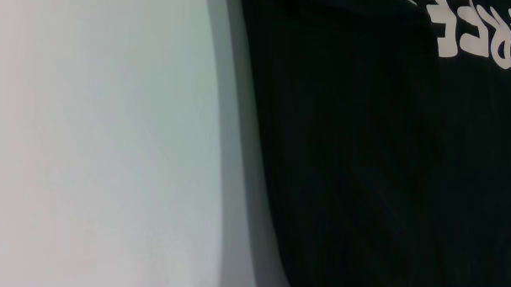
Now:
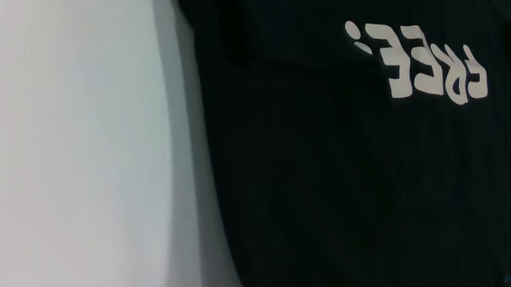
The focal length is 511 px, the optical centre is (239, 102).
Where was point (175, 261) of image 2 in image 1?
[222, 204]
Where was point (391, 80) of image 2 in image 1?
[437, 38]
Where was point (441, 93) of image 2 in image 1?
[486, 55]
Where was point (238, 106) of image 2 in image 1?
[285, 53]
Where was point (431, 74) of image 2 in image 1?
[477, 35]
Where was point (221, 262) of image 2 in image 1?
[267, 208]
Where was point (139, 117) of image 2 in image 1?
[186, 57]
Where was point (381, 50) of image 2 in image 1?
[428, 6]
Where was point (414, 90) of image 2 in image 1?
[459, 50]
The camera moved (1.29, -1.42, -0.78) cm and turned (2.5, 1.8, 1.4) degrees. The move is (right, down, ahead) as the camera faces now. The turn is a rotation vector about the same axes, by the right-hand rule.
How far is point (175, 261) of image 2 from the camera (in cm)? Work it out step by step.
Same point in image 1: (222, 204)
Lens distortion: small
With the camera's turn undone = (222, 204) rotated by (-2.5, -1.8, -1.4) degrees = (208, 228)
Disparity in x = 208 - 175 = 33 px
Pixels from centre = 208 - 239 = -31 px
Depth = (focal length · move right - pixels from centre · move ahead) / disparity = (511 · 1.29 - (-31) · (-0.78)) / 33 = (659.19 - 24.18) / 33 = 635.01 / 33 = 19.2 cm
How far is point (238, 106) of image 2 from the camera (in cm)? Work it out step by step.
Same point in image 1: (285, 53)
Lens distortion: small
With the camera's turn undone = (285, 53) rotated by (-2.5, -1.8, -1.4) degrees = (268, 75)
Disparity in y = 75 - 106 = -31 px
Pixels from centre = 75 - 102 = -27 px
Depth = (focal length · move down - pixels from centre · move ahead) / disparity = (511 · (-1.42) - (-27) · (-0.78)) / (-31) = (-725.62 - 21.06) / (-31) = -746.68 / (-31) = 24.1 cm
